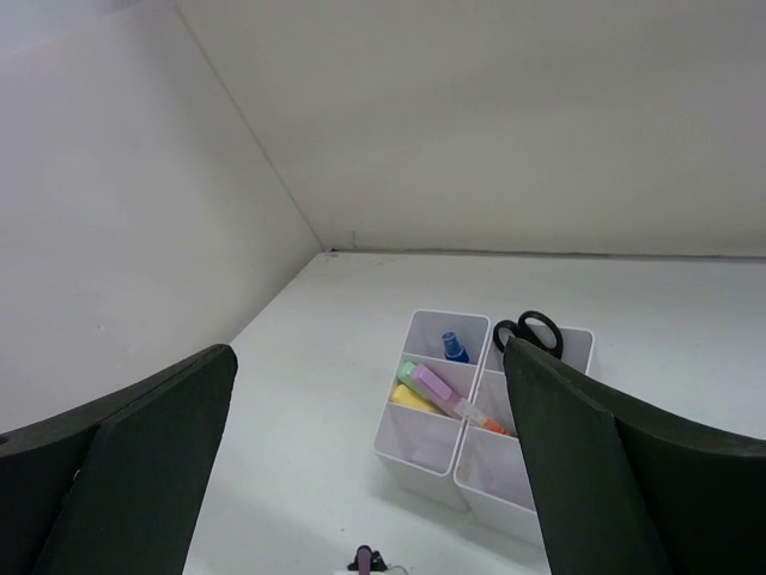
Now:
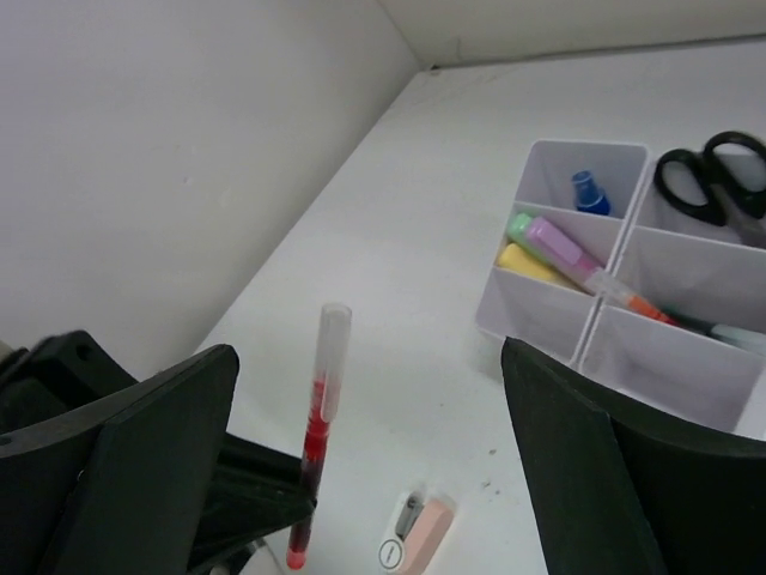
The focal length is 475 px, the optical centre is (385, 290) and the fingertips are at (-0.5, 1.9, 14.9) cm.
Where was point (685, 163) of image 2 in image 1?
[510, 329]
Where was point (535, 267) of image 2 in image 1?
[418, 402]
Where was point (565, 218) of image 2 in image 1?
[438, 365]
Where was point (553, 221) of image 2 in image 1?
[430, 367]
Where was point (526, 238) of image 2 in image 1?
[411, 380]
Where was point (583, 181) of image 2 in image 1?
[449, 339]
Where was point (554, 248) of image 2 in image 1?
[432, 387]
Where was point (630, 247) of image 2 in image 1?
[482, 384]
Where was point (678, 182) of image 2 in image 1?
[507, 341]
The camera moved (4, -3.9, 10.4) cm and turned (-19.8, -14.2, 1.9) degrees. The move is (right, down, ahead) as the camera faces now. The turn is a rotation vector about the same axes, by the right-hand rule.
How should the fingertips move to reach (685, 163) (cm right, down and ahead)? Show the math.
Match in image 1: (510, 329)
Lens distortion: small, but there's too little parallax to triangulate reliably
Estimated depth: about 28.0 cm
Right of the camera: about 18.0 cm
Down from the camera: about -7.6 cm
From the fingertips = (right, down, depth) - fingertips = (18.0, -7.6, 28.0) - (-0.5, 1.9, 14.9) = (18.5, -9.5, 13.1) cm
Between the fingers? no
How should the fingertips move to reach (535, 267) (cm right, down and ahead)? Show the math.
Match in image 1: (418, 402)
Lens distortion: small
Corrected for the turn = (418, 402) rotated by (19.8, 14.2, -1.9) degrees = (541, 233)
Parallax in y = 233 - 267 = -34 px
Pixels from centre = 233 - 290 = -57 px
Depth = (focal length * move down - pixels from centre * move ahead) / parallax = (475 * (-3.9) - (-57) * 10.4) / (-34) = (-1852.5 - (-592.8)) / (-34) = -1259.7 / (-34) = 37.1 cm
Right of the camera = (x - centre x) * depth / focal length = (535 - 385) * 37.1 / 475 = 11.7 cm
Down from the camera = (y - centre y) * depth / focal length = (267 - 290) * 37.1 / 475 = -1.8 cm
From the fingertips = (right, down, depth) - fingertips = (11.7, -1.8, 37.1) - (-0.5, 1.9, 14.9) = (12.2, -3.7, 22.2) cm
Between the fingers? no
